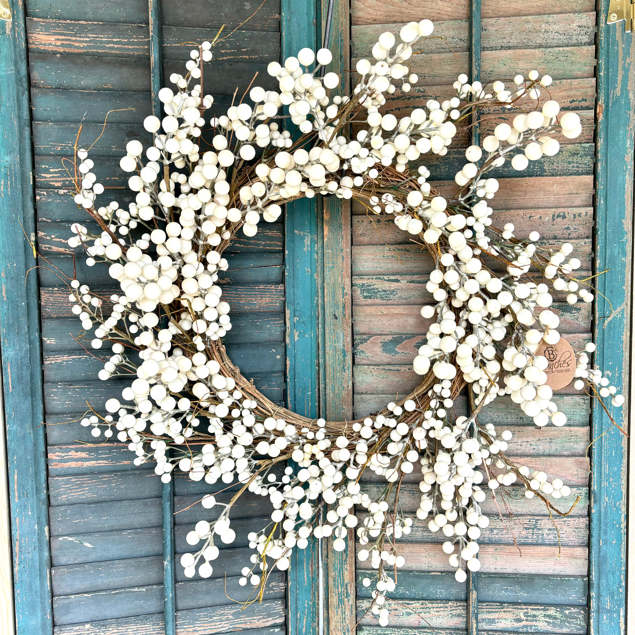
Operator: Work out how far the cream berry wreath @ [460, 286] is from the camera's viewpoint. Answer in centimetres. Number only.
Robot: 57.2
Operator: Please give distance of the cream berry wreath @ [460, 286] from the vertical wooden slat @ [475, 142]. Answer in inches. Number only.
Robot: 6.8
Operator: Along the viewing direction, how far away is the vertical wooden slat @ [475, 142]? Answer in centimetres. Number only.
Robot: 61.2
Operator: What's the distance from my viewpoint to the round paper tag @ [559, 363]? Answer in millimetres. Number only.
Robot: 589
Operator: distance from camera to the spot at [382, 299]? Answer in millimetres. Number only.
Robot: 637
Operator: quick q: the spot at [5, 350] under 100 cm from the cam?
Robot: Yes
